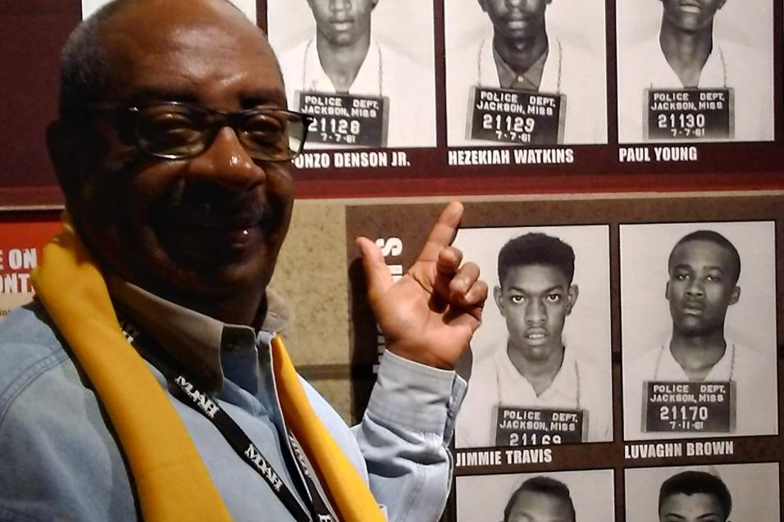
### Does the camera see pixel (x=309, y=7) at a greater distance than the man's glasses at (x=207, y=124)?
Yep.

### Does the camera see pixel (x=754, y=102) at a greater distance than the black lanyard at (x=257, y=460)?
Yep.

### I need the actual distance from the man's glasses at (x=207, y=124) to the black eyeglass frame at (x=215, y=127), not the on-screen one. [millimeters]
6

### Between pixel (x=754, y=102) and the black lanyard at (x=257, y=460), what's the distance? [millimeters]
579

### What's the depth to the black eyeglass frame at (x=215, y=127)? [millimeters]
987

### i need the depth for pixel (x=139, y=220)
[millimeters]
979

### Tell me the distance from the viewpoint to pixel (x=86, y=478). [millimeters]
915

